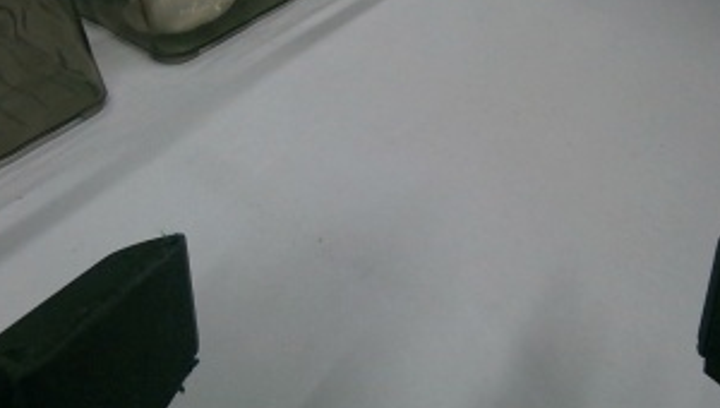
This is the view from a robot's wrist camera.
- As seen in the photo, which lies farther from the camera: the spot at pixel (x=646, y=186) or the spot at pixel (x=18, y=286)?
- the spot at pixel (x=646, y=186)
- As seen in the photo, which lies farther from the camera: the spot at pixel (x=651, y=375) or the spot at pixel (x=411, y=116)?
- the spot at pixel (x=411, y=116)
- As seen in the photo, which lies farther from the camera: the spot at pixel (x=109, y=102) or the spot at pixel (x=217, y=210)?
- the spot at pixel (x=109, y=102)
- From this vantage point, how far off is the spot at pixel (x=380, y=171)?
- approx. 7.2 in
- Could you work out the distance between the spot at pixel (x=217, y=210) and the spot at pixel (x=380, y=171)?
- approx. 2.2 in
